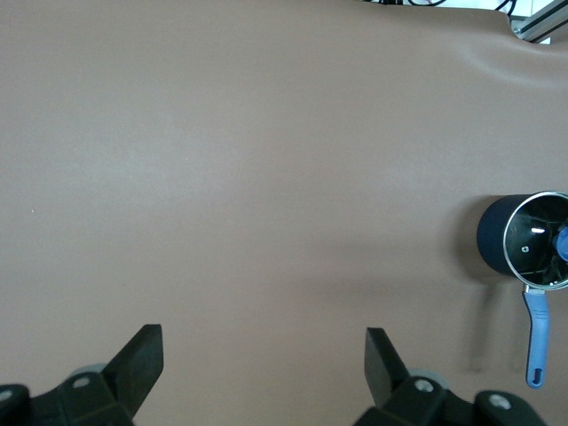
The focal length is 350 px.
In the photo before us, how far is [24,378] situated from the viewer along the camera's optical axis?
2.056ft

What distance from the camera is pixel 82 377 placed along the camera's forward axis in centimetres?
10.9

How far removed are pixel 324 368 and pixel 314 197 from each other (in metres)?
0.331

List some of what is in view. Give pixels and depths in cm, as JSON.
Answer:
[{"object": "pot", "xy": [496, 238], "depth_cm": 61.9}]

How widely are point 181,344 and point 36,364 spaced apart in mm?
264

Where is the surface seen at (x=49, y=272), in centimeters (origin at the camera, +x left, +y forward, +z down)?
(43.3, 62.2, 10.1)

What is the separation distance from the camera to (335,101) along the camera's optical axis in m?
0.643

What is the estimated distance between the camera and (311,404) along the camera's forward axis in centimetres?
66.5

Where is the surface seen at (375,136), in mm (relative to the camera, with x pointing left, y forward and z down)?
(-169, 651, -153)

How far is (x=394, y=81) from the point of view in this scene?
0.649 meters

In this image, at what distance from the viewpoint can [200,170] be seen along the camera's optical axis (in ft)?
2.074

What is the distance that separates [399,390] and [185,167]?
587 mm

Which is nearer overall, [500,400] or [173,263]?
[500,400]

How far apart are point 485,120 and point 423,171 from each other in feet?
0.520

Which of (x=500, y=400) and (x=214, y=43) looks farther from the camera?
(x=214, y=43)

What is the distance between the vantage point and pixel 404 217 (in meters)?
0.662

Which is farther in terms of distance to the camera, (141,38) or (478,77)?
(478,77)

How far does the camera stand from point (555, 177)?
2.227ft
